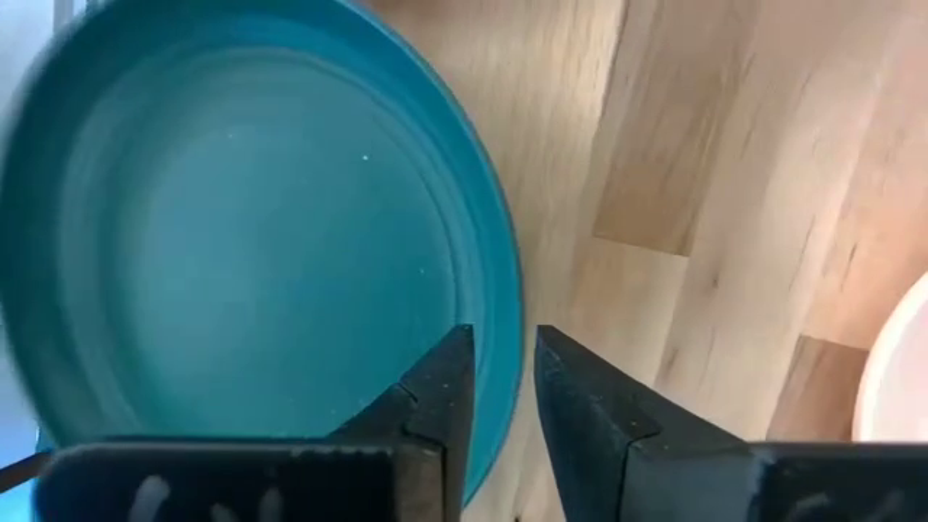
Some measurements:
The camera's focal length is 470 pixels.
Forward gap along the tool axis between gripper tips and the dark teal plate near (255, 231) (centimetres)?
7.8 cm

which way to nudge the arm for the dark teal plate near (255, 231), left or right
left

